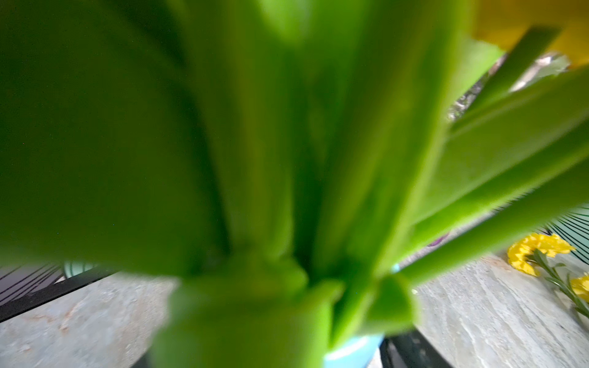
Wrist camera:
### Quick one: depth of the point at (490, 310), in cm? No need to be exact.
29 centimeters

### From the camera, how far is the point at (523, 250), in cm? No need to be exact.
34 centimeters

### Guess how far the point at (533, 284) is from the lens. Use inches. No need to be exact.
13 inches

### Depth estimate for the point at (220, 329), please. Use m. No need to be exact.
0.05 meters

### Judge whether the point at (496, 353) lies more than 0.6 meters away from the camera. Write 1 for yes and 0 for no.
0

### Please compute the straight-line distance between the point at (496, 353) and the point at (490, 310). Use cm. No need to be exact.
6 centimeters

